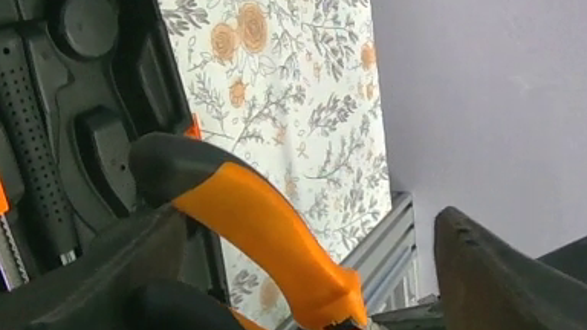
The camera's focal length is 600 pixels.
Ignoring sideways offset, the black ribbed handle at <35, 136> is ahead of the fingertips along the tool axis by 9.2 centimetres.
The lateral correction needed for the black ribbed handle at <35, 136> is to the left.
